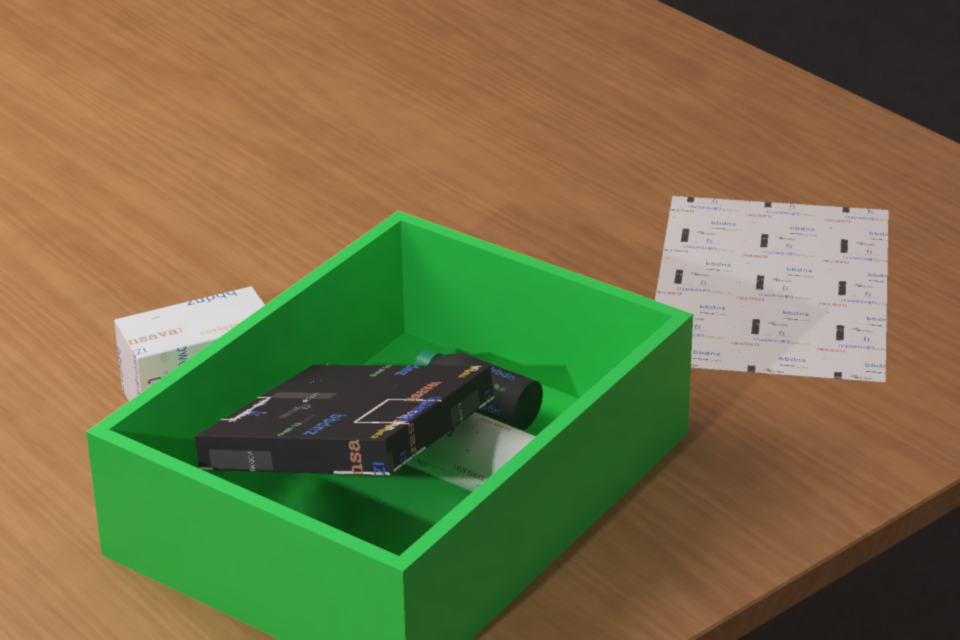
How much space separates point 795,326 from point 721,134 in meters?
0.36

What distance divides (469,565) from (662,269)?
0.56 metres

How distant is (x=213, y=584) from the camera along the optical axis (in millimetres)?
1818

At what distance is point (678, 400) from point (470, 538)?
0.30m

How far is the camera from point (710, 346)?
2126mm

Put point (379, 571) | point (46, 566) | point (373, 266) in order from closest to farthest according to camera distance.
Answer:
point (379, 571) < point (46, 566) < point (373, 266)

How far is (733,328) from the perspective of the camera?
7.055ft

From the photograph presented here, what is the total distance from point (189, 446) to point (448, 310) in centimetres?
29.4

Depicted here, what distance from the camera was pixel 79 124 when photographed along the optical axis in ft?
8.17

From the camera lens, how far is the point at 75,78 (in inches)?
101.44

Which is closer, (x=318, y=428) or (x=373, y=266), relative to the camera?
(x=318, y=428)

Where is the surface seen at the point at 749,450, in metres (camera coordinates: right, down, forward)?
(0.225, 0.109, 1.995)

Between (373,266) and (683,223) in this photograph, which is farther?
(683,223)

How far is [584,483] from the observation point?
1879 mm

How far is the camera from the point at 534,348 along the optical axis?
205.9 cm

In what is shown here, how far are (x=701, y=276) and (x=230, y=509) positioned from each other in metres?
0.63

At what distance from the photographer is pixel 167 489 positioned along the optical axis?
5.892 feet

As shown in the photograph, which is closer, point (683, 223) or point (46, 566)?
point (46, 566)

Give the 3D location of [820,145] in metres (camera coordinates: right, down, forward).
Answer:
(0.347, -0.178, 2.433)

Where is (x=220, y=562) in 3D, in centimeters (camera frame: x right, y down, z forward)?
(-19.5, 18.3, 180.0)

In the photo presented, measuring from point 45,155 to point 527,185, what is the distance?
495 millimetres

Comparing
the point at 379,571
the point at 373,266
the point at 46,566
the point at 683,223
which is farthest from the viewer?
the point at 683,223

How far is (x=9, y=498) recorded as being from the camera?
6.403 ft
